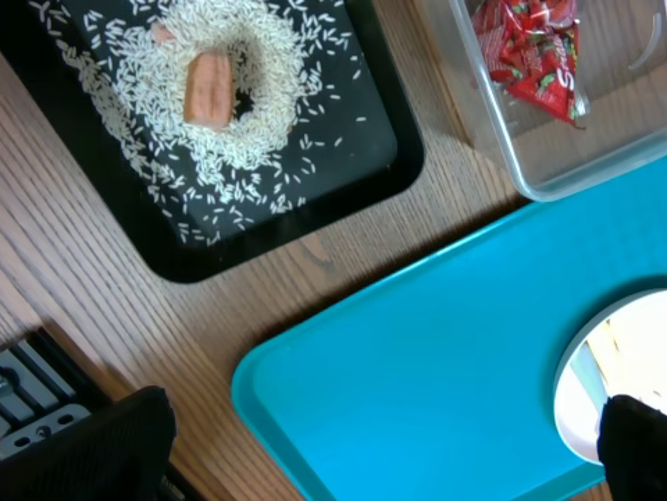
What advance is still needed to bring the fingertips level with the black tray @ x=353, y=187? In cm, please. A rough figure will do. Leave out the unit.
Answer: 23
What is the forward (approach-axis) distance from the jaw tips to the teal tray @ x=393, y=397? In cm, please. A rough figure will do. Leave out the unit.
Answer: 22
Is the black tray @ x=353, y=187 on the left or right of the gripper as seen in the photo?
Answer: left
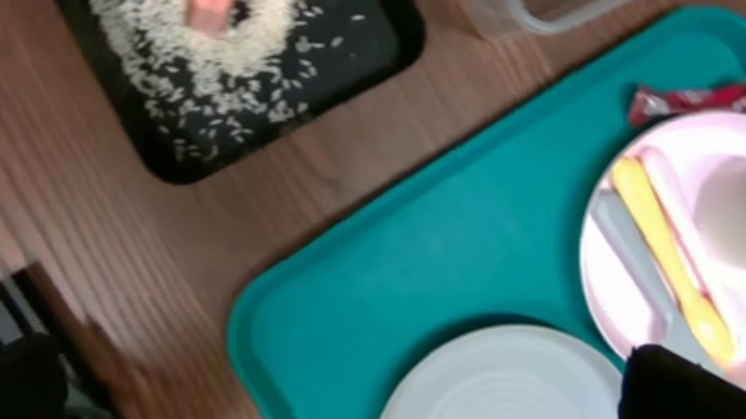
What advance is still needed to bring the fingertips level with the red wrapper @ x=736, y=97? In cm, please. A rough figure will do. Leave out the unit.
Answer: 30
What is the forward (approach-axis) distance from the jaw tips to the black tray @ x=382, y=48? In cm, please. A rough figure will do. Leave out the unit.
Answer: 31
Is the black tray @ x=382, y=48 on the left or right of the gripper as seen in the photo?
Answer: right
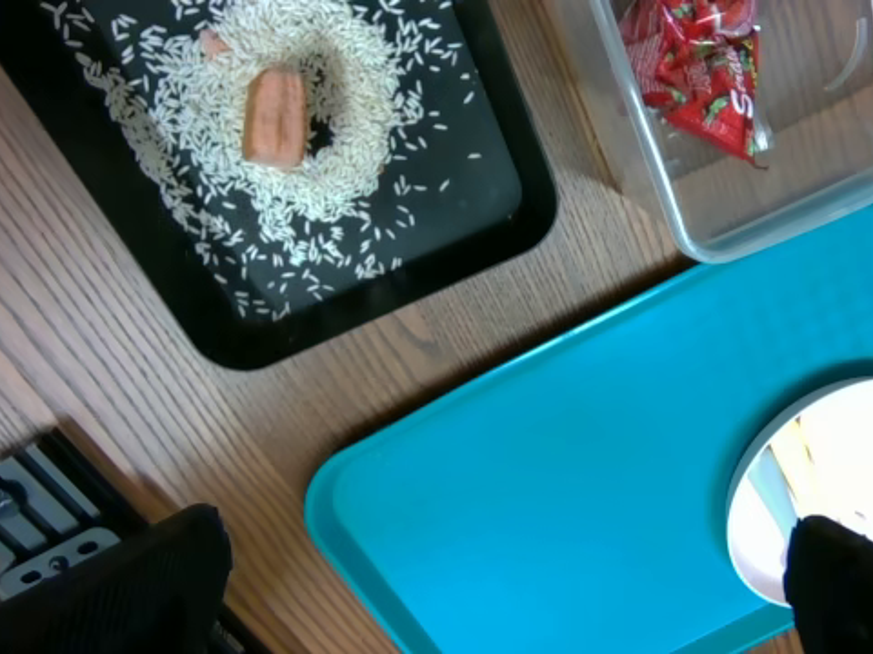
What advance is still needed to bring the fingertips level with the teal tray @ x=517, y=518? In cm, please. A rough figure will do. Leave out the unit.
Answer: 22
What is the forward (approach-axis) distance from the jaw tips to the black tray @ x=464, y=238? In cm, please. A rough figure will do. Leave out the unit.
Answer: 23
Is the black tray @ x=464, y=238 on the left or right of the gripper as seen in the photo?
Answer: left
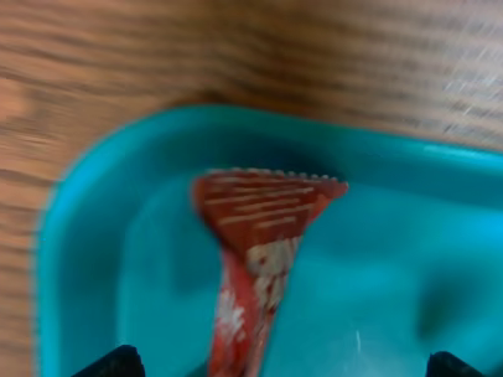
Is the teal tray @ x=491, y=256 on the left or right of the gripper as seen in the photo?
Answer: right
